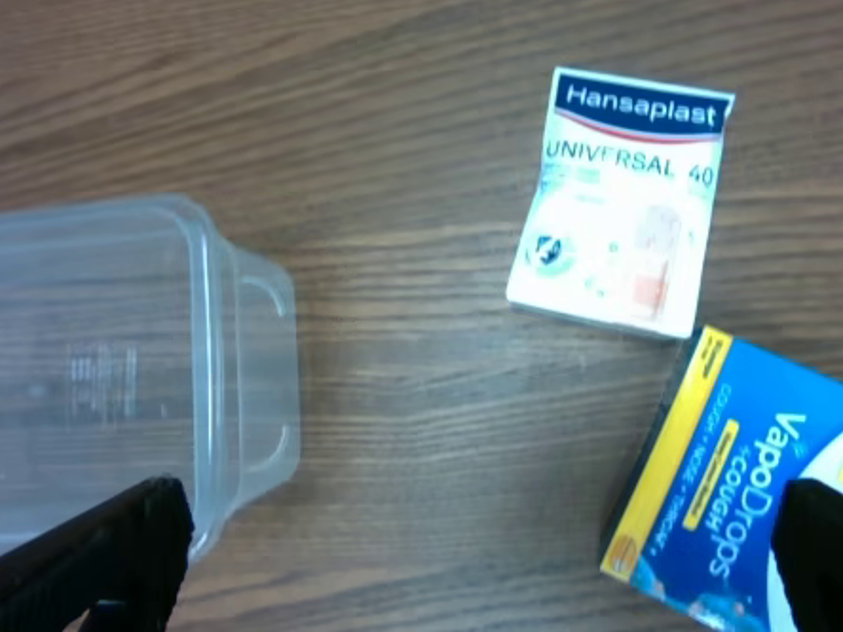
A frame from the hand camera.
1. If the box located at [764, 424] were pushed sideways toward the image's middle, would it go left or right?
Left.
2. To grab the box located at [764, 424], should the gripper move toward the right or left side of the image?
Right.
